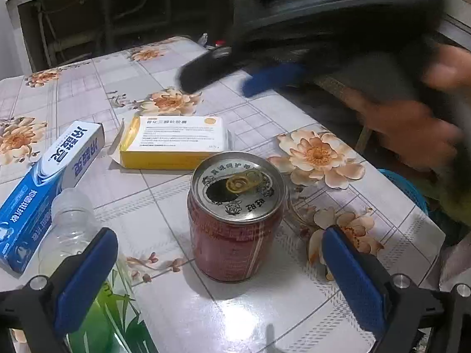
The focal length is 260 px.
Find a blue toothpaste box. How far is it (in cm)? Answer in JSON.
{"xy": [13, 235], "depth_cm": 16.8}
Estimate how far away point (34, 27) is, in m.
0.958
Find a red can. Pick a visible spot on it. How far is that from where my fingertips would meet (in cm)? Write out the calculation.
Where the fingertips would meet: pixel (220, 226), depth ≈ 13.1 cm
Red can: pixel (236, 197), depth ≈ 15.6 cm
Forward = object depth - fingertip depth = 15.6 - 13.1 = 2.5 cm
Right of the fingertips ≈ 1.0 cm
Down from the fingertips ≈ -1.1 cm
Distance = √(forward² + right² + down²) = √(2.5² + 1.0² + (-1.1)²) = 2.9 cm
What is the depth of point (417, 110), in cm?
11.5
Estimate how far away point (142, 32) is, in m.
1.291
